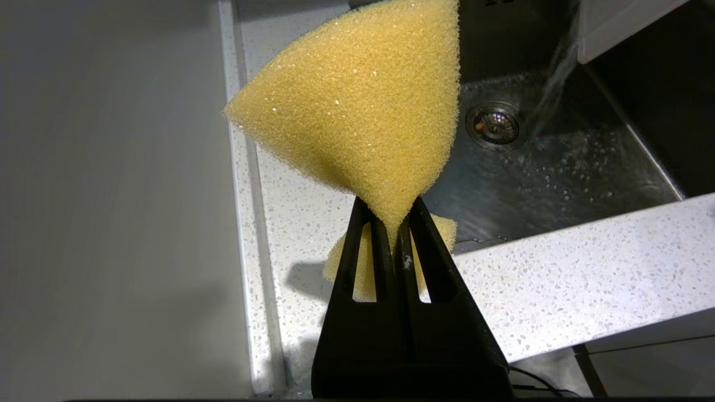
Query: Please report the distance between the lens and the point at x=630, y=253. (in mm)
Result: Depth: 338 millimetres.
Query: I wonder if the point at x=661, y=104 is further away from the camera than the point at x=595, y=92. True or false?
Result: False.
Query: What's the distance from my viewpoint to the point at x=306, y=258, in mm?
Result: That's 343 millimetres.
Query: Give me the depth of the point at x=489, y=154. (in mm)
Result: The point at x=489, y=154 sits about 657 millimetres away.
